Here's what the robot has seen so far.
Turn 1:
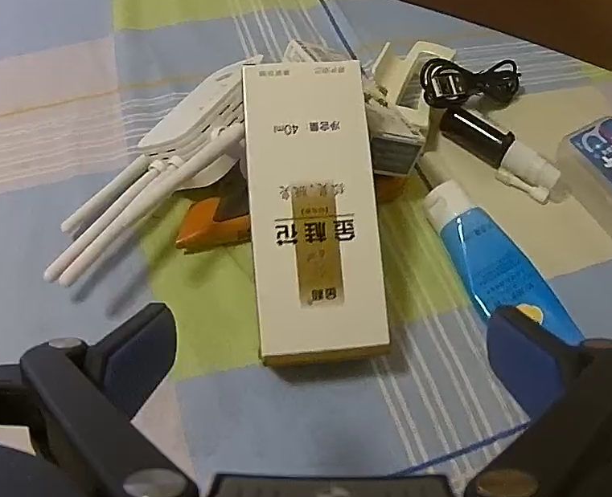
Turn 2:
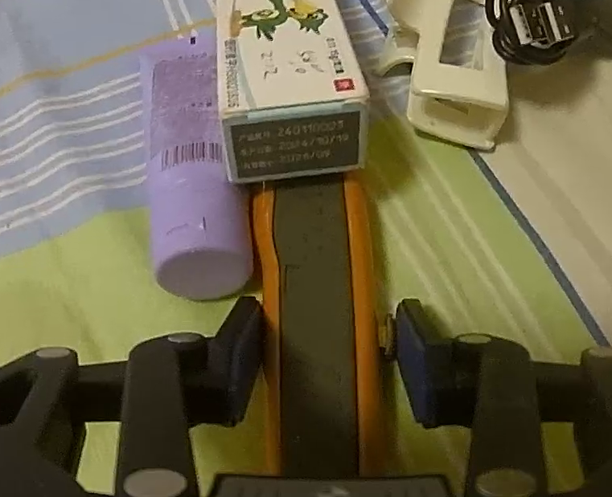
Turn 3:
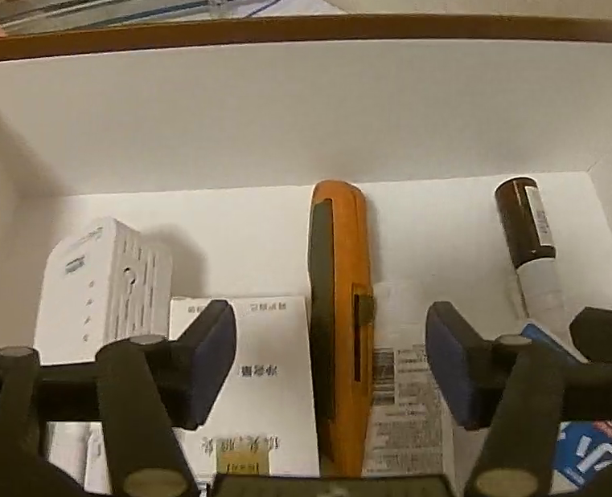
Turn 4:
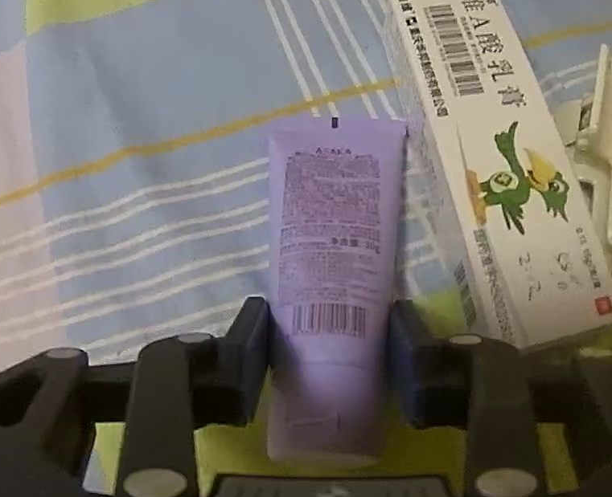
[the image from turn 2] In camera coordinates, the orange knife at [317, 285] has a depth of 153 millimetres.
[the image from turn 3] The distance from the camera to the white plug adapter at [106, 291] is 231 millimetres.
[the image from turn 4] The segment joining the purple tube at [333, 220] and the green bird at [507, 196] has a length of 48 millimetres.
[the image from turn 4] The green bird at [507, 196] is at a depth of 157 millimetres.
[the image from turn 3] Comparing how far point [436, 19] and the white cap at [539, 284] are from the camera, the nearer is point [436, 19].
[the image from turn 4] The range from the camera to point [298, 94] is 201 millimetres.
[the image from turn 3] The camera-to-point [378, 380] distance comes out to 250 millimetres.
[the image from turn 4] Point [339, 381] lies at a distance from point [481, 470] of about 78 millimetres.
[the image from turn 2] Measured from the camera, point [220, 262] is 162 millimetres away.
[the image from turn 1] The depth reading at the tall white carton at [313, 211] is 272 millimetres.
